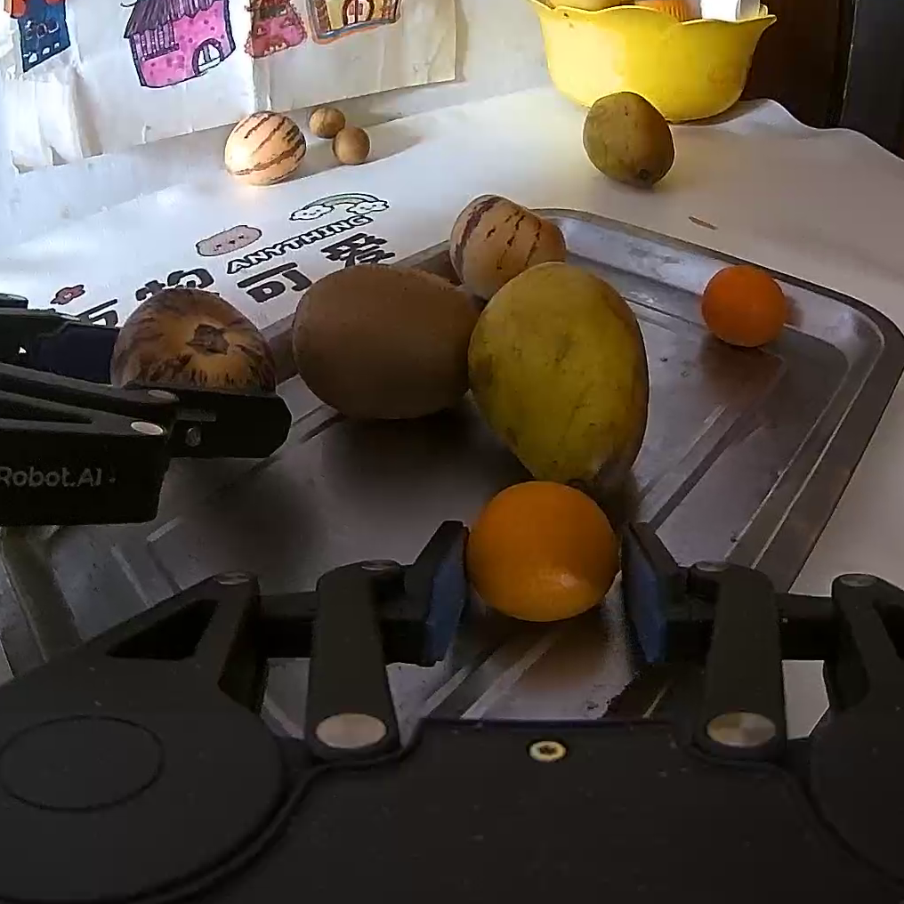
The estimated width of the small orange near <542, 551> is 1.2 inches.
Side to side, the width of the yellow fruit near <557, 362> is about 2.3 inches.
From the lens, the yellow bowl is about 17.7 inches away.
